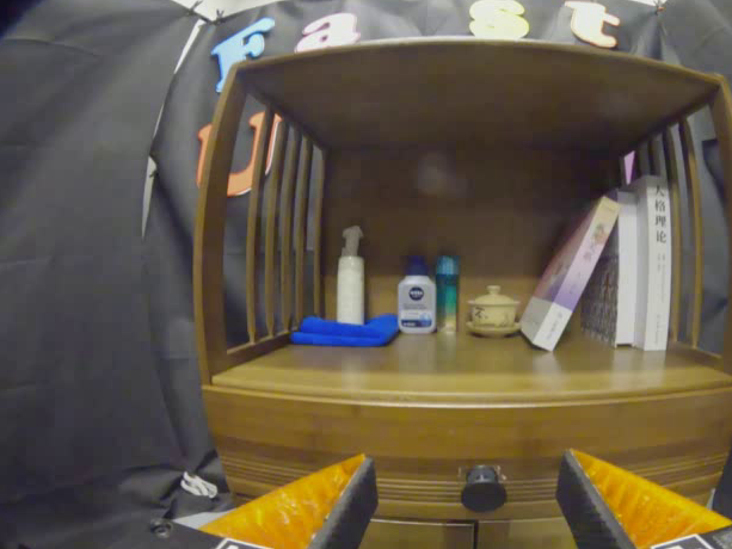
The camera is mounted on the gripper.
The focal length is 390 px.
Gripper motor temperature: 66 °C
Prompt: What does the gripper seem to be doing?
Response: Approaching a wooden cabinet

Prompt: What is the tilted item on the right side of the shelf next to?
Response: Upright books

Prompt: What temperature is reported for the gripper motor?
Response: The gripper motor temperature is 66 °C.

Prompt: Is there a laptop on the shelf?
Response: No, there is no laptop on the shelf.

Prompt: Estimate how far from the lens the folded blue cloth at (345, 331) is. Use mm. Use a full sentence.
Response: The folded blue cloth at (345, 331) lies at roughly 530 millimeters from the camera.

